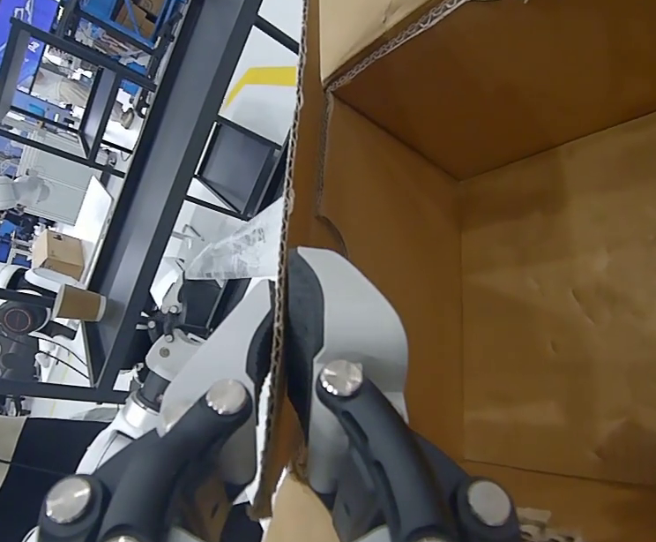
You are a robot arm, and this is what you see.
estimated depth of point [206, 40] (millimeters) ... 751
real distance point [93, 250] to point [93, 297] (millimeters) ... 888
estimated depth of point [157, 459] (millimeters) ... 69
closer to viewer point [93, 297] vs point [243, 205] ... point [93, 297]
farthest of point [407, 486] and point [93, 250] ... point [93, 250]
